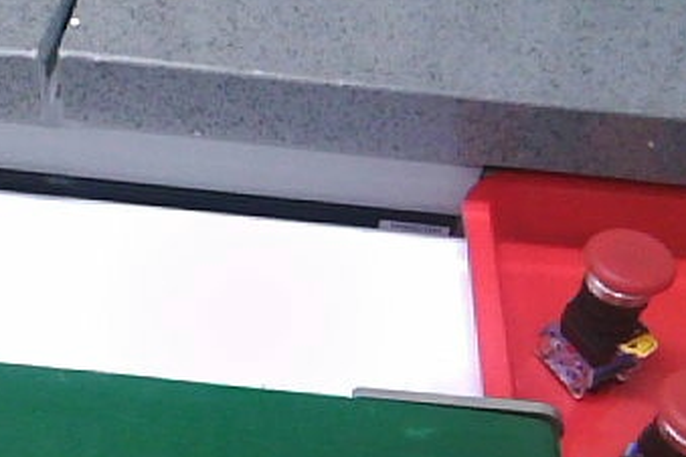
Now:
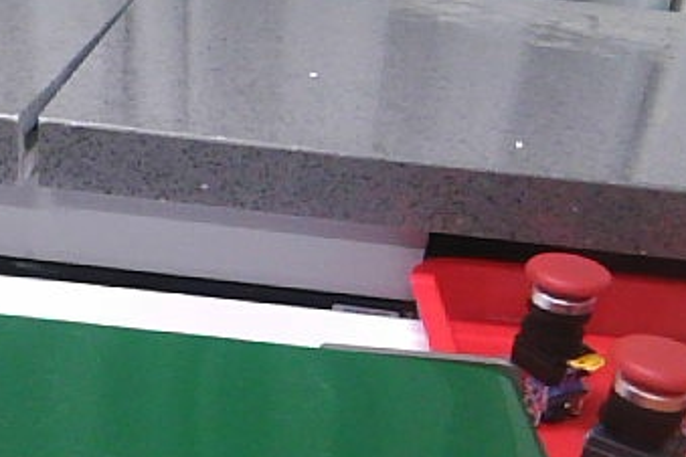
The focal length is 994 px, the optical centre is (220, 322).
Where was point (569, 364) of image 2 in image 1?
[620, 349]
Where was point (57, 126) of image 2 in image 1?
[79, 60]
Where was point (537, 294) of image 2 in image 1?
[591, 279]
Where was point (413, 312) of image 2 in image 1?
[463, 236]
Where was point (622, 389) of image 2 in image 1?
[664, 430]
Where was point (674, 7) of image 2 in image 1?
out of view
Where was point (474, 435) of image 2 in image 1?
out of view
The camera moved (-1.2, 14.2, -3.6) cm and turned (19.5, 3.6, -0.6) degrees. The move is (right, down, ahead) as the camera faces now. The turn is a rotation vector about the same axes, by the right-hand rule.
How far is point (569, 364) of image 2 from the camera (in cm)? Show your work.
Same point in image 1: (620, 349)
Lens distortion: small
With the camera's turn undone = (620, 349) rotated by (-19.5, -3.6, 0.6) degrees = (572, 704)
Disparity in y = 704 - 364 = 340 px
Pixels from centre = 704 - 322 = 382 px
Depth = (focal length * move down - pixels from centre * move ahead) / disparity = (994 * 14.2 - 382 * (-3.6)) / 340 = (14114.8 - (-1375.2)) / 340 = 15490 / 340 = 45.6 cm
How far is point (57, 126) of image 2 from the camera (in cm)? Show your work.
Same point in image 1: (79, 60)
Lens distortion: small
With the camera's turn undone = (79, 60) rotated by (-19.5, -3.6, 0.6) degrees = (20, 402)
Disparity in y = 402 - 126 = 276 px
Pixels from centre = 402 - 322 = 80 px
Depth = (focal length * move down - pixels from centre * move ahead) / disparity = (994 * 14.2 - 80 * (-3.6)) / 276 = (14114.8 - (-288)) / 276 = 14402.8 / 276 = 52.2 cm
